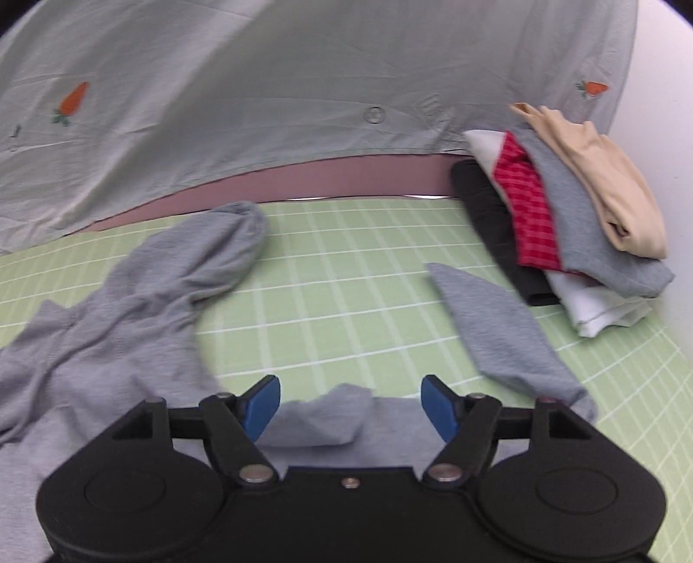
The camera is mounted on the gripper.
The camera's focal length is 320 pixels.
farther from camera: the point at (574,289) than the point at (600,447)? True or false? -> true
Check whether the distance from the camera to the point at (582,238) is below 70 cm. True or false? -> true
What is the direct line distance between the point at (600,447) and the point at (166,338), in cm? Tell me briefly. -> Somewhere around 28.4 cm.
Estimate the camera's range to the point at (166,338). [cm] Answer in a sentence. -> The point at (166,338) sits about 23.9 cm away.
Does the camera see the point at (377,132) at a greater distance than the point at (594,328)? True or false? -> true
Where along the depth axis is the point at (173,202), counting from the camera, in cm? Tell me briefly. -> About 39.0 cm.
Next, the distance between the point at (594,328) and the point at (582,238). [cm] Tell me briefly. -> Looks like 10.2 cm.
